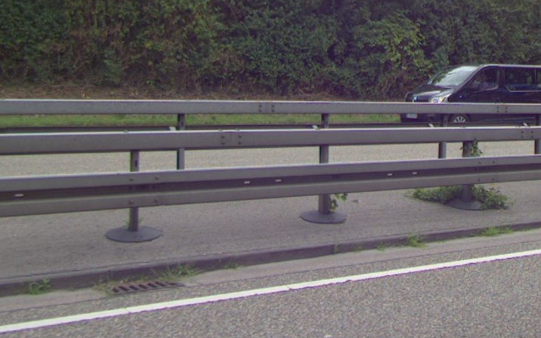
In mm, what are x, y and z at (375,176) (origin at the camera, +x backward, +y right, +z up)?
(-7243, 1145, -79)

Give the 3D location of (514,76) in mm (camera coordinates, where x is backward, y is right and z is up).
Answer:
(-18232, 6908, 2481)

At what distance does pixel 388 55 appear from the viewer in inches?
1068

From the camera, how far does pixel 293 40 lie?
996 inches

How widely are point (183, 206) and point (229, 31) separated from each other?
60.6 ft

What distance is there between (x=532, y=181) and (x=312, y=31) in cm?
1730

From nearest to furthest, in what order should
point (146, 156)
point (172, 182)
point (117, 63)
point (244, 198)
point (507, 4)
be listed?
point (172, 182) → point (244, 198) → point (146, 156) → point (117, 63) → point (507, 4)

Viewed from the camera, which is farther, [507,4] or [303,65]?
[507,4]

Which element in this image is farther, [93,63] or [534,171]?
[93,63]

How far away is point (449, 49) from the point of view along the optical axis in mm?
29408

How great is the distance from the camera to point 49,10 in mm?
22449

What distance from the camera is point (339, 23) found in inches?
1057

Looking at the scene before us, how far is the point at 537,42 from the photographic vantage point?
31154 millimetres

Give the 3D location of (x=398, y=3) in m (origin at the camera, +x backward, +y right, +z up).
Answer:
(-28.22, 5.56, 6.85)

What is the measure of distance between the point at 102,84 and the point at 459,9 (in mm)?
15407

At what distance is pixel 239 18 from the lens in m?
24.9

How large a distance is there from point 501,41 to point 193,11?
15.3m

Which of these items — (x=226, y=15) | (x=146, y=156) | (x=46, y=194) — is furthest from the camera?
(x=226, y=15)

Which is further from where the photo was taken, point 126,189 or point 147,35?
point 147,35

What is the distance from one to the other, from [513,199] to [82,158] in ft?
20.9

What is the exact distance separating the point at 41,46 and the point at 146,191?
17518 mm

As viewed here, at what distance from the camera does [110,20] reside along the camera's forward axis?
23.4 metres

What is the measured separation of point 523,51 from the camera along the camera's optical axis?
1205 inches
